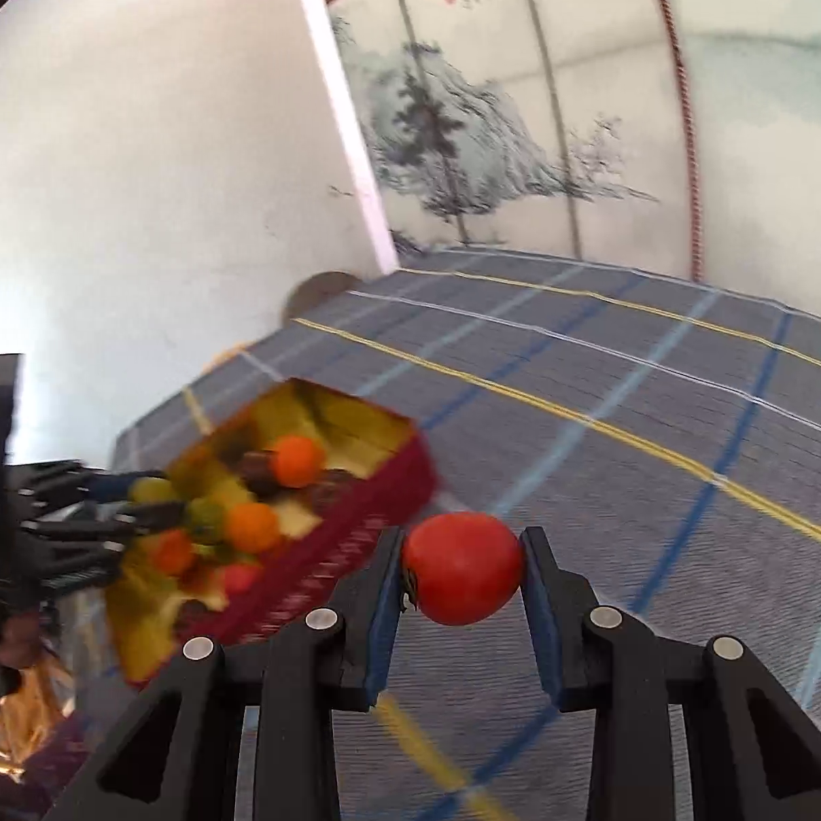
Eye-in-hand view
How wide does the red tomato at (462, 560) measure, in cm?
3.1 cm
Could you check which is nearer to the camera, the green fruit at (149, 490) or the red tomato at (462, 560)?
the red tomato
